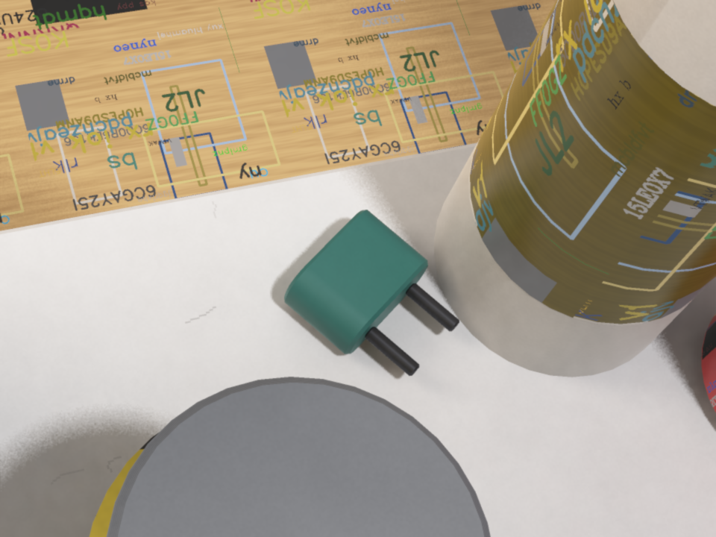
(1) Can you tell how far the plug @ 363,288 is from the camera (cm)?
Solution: around 45.6 cm
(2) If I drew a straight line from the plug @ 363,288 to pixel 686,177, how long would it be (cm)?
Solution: around 11.6 cm
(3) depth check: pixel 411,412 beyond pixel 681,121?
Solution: yep
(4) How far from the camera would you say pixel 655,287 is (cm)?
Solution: around 42.1 cm
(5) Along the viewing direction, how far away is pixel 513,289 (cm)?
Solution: around 44.5 cm
